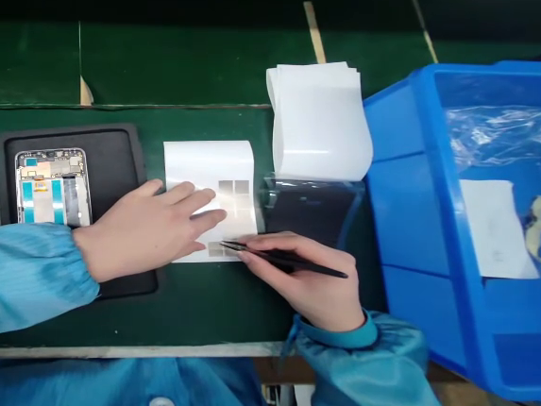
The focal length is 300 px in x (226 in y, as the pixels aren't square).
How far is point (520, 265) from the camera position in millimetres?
491

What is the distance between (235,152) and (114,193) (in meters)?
0.15

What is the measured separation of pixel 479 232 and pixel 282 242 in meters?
0.26

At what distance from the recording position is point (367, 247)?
1.462 ft

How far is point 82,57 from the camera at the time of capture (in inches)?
11.23

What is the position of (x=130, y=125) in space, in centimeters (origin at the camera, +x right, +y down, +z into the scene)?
(-14.0, -11.0, 29.3)

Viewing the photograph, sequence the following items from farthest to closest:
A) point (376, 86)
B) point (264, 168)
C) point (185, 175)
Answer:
point (376, 86)
point (264, 168)
point (185, 175)

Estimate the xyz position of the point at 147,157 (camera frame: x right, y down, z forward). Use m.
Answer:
(-0.132, -0.068, 0.328)

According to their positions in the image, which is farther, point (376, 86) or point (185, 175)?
point (376, 86)

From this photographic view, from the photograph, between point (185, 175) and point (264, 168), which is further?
point (264, 168)

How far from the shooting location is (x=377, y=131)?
408 millimetres

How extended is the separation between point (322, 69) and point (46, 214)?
0.39 metres

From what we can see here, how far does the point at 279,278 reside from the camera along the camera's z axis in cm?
32.3

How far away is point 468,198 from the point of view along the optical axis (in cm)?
48.4

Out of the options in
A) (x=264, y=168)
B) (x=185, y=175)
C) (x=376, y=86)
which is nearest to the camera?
(x=185, y=175)

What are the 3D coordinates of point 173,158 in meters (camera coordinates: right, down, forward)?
(-0.101, -0.066, 0.330)

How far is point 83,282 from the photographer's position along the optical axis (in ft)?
0.64

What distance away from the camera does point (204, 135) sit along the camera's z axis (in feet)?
1.18

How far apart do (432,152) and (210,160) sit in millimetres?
196

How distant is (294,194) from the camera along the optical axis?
14.56 inches

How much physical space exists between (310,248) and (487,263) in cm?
24.2

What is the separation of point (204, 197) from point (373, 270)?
0.796ft
